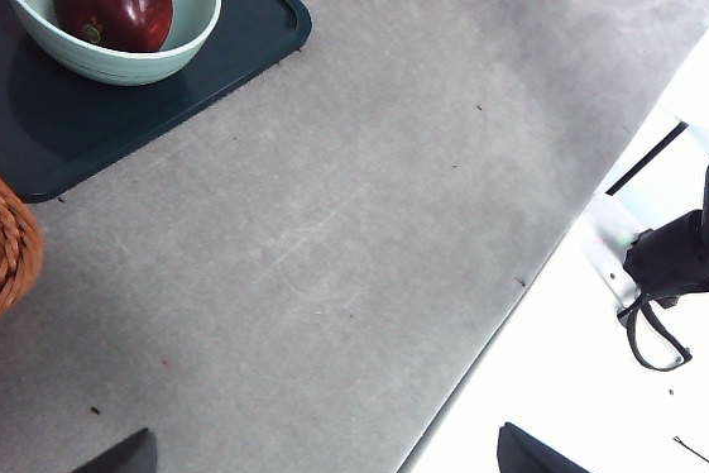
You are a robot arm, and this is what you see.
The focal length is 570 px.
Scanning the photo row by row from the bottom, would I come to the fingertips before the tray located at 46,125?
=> yes
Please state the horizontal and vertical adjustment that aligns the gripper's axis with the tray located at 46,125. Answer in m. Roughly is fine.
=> left 0.17 m; up 0.05 m
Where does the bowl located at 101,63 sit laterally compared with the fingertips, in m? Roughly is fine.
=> left 0.12 m
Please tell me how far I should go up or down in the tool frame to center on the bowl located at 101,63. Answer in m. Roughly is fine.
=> up 0.08 m
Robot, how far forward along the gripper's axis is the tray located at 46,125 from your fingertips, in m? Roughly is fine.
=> around 0.25 m
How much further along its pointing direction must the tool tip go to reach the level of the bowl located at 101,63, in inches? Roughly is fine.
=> around 9 in
